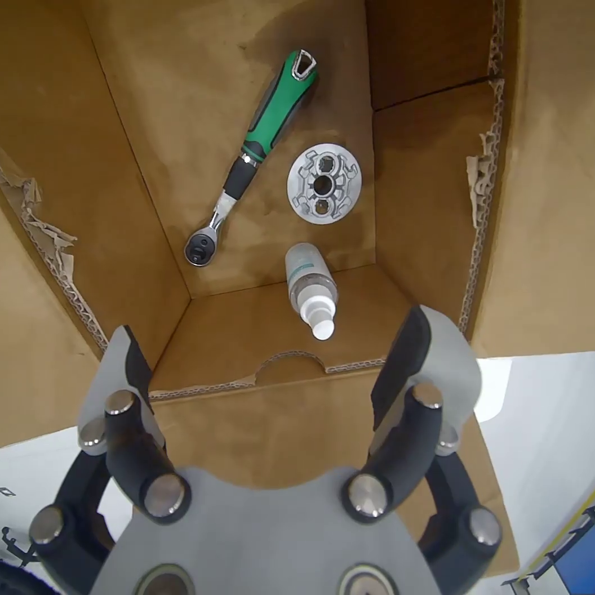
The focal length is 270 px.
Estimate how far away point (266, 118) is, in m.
0.215
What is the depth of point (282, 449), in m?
0.159
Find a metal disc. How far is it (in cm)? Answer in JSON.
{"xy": [325, 186], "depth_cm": 22.1}
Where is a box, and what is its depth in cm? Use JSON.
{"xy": [12, 168], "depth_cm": 12.4}
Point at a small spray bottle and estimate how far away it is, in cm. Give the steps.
Position in the image: (310, 287)
Opposite edges: (290, 301), (334, 281)
Span in the image = √((334 - 290)² + (301 - 281)²) = 48 px
Real span ≈ 3.8 cm
Depth = focal length × real span / span in the image = 270 × 3.8 / 48 = 21.4 cm
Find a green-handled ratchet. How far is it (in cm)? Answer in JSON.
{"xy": [253, 159], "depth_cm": 23.5}
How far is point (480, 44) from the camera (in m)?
0.104
